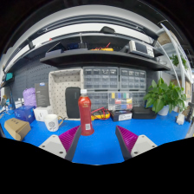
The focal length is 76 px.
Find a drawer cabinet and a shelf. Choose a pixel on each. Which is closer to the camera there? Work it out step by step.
Drawer cabinet: at (117, 85), depth ≈ 58.7 cm
Shelf: at (95, 56), depth ≈ 47.8 cm
Depths: 47.8 < 58.7
Answer: shelf
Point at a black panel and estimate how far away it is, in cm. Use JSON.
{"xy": [73, 102], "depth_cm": 49.5}
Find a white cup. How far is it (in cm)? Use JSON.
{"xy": [52, 123], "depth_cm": 32.9}
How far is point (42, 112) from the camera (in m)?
0.426
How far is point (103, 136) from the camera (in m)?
0.339
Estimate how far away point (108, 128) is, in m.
0.411
